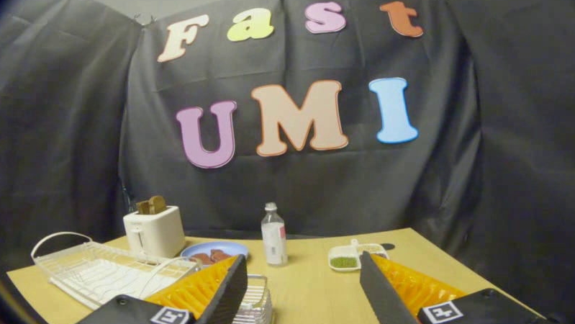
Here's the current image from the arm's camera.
- I want to know how far the surface at [390, 322] is from the camera. No need to be exact.
- The surface at [390, 322] sits about 75 millimetres away.
- Is it more than 2000 millimetres from the camera to the surface at [153, 99]? Yes or no?
- no
- depth from camera for the surface at [242, 12]
No need to be exact.
- I'd estimate 964 millimetres.
- From the camera's viewpoint, is the surface at [180, 178] closer in than the surface at [429, 284]? Yes or no?
- no
